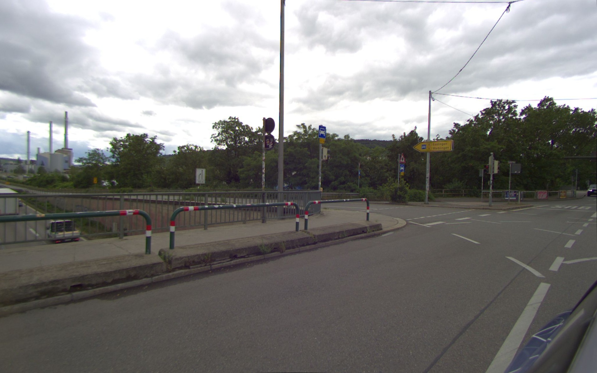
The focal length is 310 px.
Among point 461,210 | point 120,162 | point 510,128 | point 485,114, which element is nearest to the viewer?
point 461,210

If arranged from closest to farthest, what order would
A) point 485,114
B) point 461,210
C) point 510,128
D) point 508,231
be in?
point 508,231
point 461,210
point 510,128
point 485,114

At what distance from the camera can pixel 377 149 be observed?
4043cm

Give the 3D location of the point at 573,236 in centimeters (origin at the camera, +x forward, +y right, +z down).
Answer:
(876, 791, 147)

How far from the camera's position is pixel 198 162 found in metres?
56.3

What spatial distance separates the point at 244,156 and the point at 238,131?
4560mm

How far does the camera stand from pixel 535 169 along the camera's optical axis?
136ft

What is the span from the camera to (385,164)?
35.3m

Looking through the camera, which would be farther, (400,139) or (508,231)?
(400,139)

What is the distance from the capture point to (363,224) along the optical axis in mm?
8936

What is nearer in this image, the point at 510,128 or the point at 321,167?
the point at 321,167

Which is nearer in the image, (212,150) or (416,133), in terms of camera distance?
(416,133)

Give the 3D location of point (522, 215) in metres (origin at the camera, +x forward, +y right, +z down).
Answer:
(15.21, 11.25, 1.53)

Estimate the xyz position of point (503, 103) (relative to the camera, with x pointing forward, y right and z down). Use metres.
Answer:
(41.93, 28.44, -10.42)

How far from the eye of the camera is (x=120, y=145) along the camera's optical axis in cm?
7323

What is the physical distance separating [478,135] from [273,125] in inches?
1306

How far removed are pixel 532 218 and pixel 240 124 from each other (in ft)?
131

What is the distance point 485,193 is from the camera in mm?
35688

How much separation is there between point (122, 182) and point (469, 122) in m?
66.7

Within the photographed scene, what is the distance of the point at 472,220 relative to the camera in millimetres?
12396

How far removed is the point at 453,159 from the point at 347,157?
15496 millimetres

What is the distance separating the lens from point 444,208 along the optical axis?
62.9ft

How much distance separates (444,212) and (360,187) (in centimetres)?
1601
